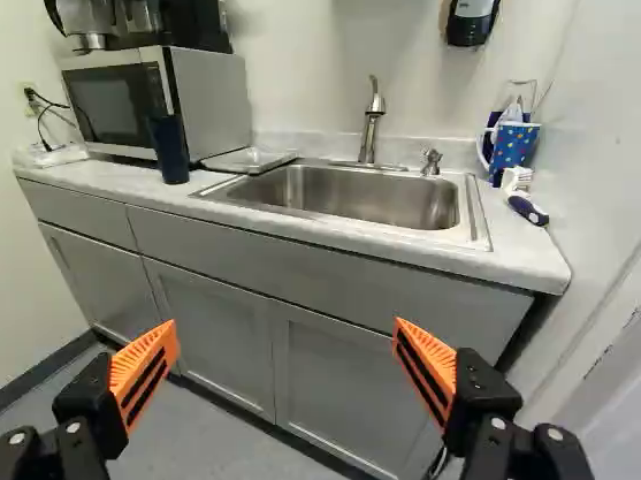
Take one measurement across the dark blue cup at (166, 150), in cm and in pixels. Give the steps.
Real span: about 7.4 cm
Edge pixels: (156, 153), (184, 147)
Span in the image = sqrt((184 - 156)^2 + (153 - 147)^2) = 29 px
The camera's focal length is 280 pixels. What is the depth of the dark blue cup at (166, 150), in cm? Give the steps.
Distance = focal length * real span / span in the image = 280 * 7.4 / 29 = 71.4 cm
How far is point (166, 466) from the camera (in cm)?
91.1
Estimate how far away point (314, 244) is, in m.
0.533
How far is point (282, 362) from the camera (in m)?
0.763
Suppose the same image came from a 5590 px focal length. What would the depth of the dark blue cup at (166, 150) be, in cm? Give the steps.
Distance = focal length * real span / span in the image = 5590 * 7.4 / 29 = 1426.4 cm
